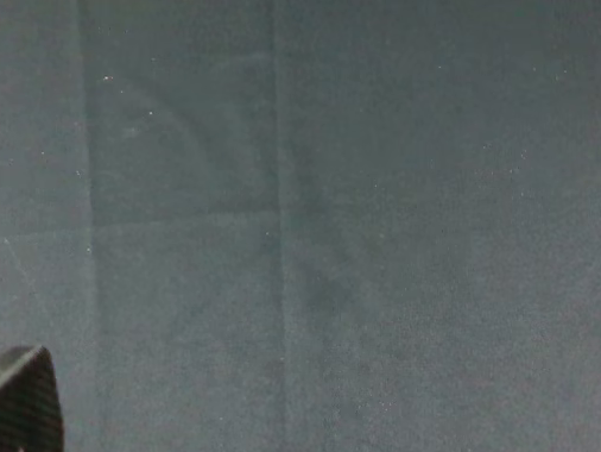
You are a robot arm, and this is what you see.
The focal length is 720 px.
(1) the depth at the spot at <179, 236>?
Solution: Somewhere near 39.4 centimeters.
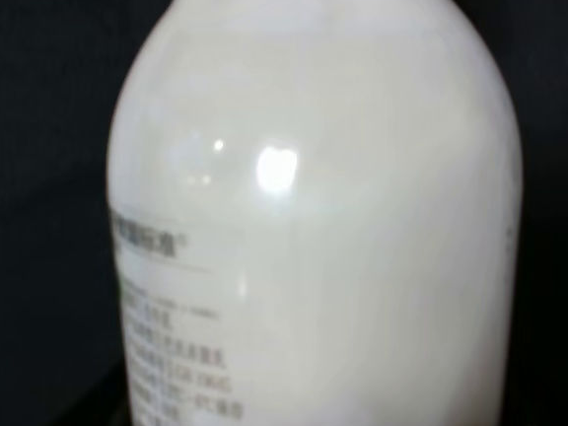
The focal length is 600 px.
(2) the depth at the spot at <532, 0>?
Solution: Somewhere near 15.3 centimeters.
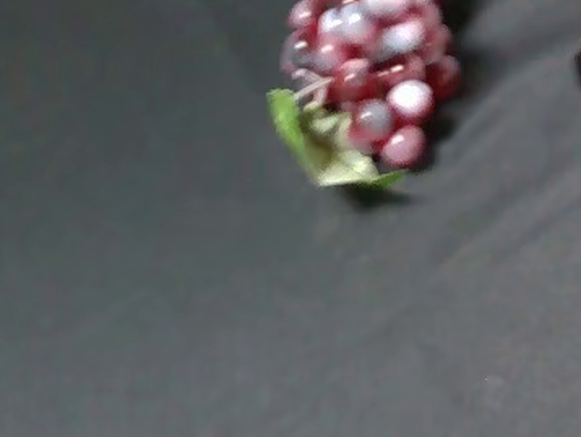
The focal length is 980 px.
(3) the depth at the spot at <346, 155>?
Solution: Somewhere near 45.1 centimeters.
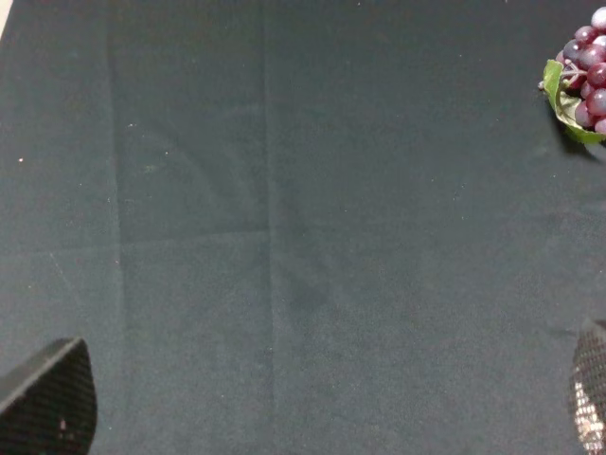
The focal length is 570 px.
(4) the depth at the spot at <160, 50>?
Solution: Somewhere near 48.9 centimeters.
